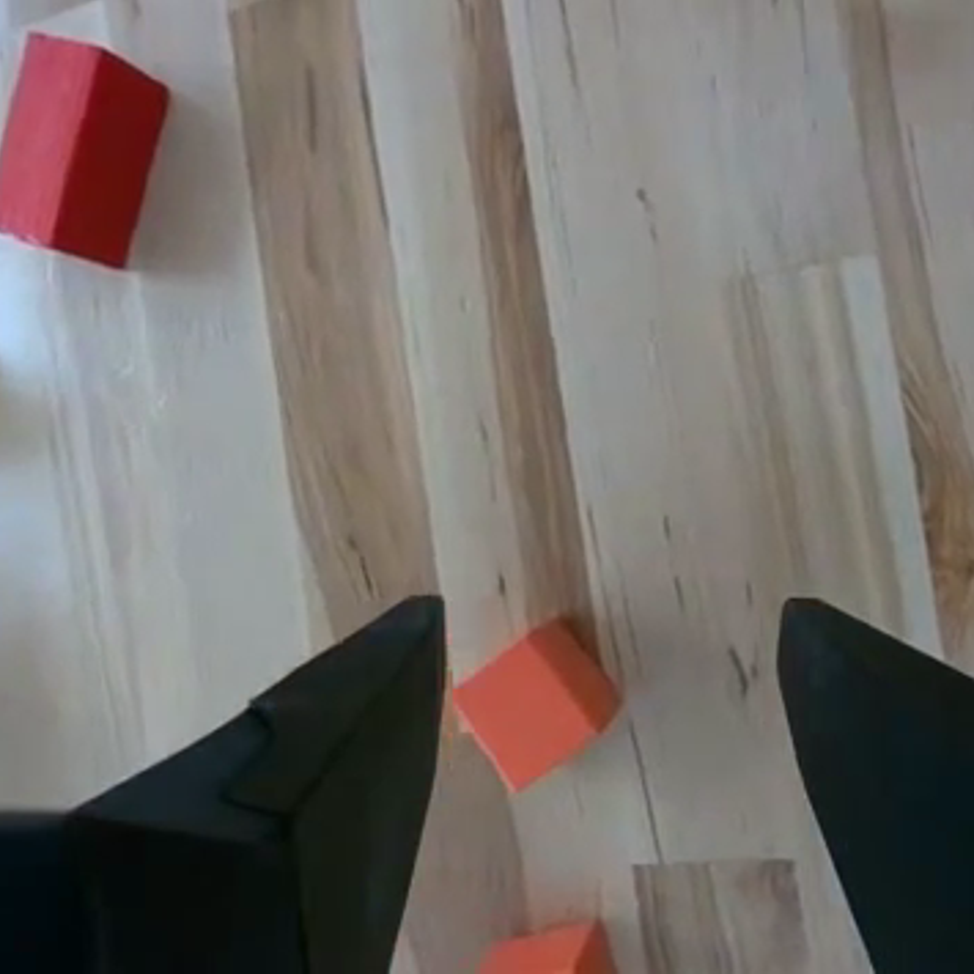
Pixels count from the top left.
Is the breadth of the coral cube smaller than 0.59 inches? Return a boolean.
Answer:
false
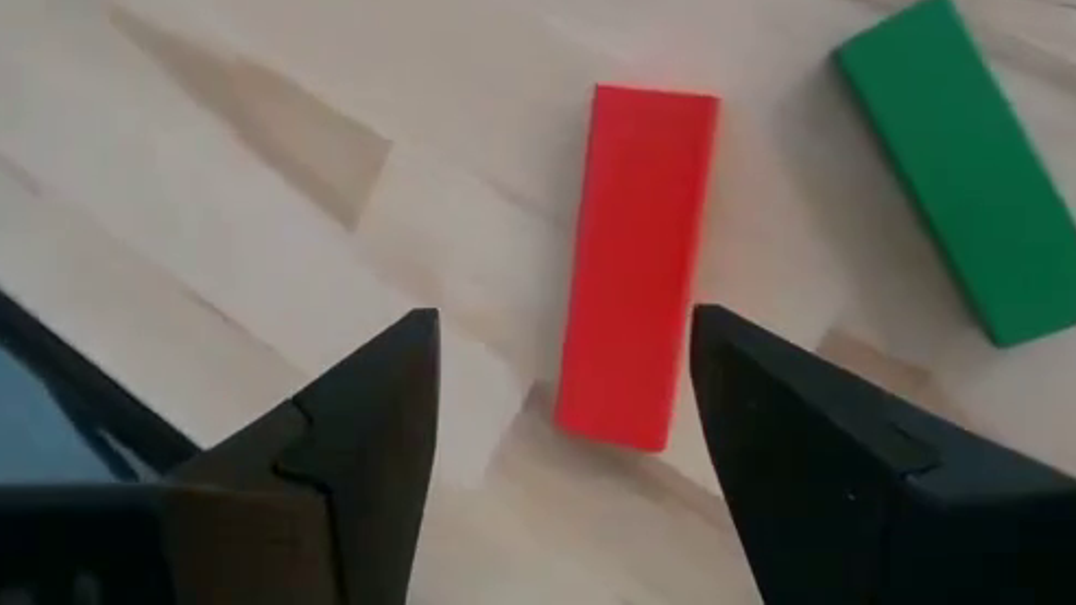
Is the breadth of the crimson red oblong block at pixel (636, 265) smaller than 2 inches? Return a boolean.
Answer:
true
